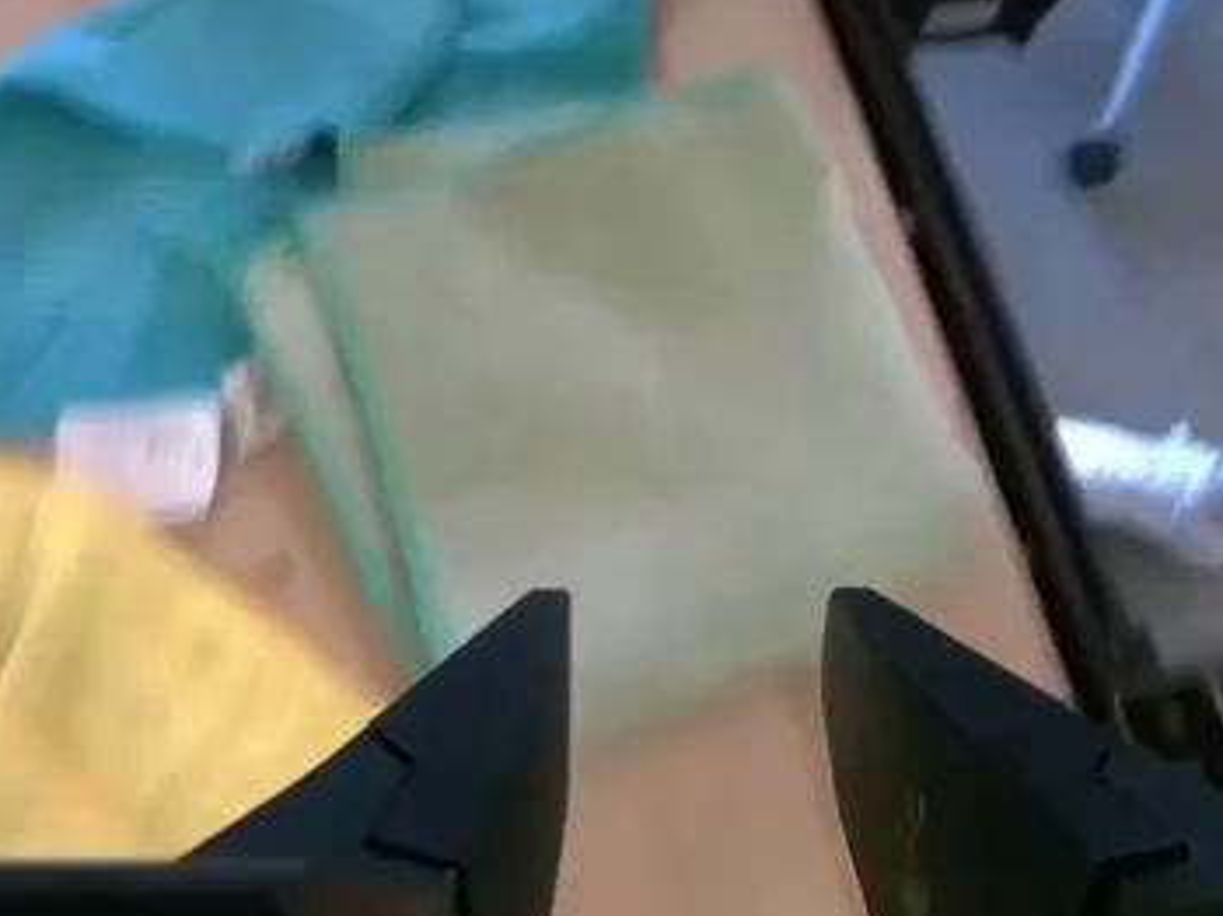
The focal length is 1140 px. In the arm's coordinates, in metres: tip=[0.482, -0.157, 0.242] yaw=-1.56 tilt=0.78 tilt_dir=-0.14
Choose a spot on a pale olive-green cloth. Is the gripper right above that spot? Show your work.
Pale olive-green cloth: pixel (602, 386)
Where the gripper would land: (516, 864)
Offset right in the image ≈ 0.025 m
Offset up in the image ≈ 0.154 m
Image right, in the arm's axes = (cos(yaw), sin(yaw)) = (cos(-1.56), sin(-1.56)) = (0.011, -1.000)
Image up, in the arm's axes = (-sin(yaw), cos(yaw)) = (1.000, 0.011)
Move = offset right × image right + offset up × image up = 0.025 × (0.011, -1.000) + 0.154 × (1.000, 0.011) = (0.154, -0.023) m
Target = tip + move = (0.482, -0.157) + (0.154, -0.023) = (0.636, -0.180) m
Length of the move = √(0.154² + (-0.023)²) = 0.156 m
Lined up (within 0.02 m)? 0.156 ≥ 0.02, so no
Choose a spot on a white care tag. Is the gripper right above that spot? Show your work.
White care tag: pixel (138, 445)
Where the gripper would land: (516, 864)
Offset right in the image ≈ -0.123 m
Offset up in the image ≈ 0.121 m
Image right, in the arm's axes = (cos(yaw), sin(yaw)) = (cos(-1.56), sin(-1.56)) = (0.011, -1.000)
Image up, in the arm's axes = (-sin(yaw), cos(yaw)) = (1.000, 0.011)
Move = offset right × image right + offset up × image up = -0.123 × (0.011, -1.000) + 0.121 × (1.000, 0.011) = (0.120, 0.124) m
Target = tip + move = (0.482, -0.157) + (0.120, 0.124) = (0.602, -0.033) m
Length of the move = √(0.120² + 0.124²) = 0.173 m
Lined up (within 0.02 m)? 0.173 ≥ 0.02, so no
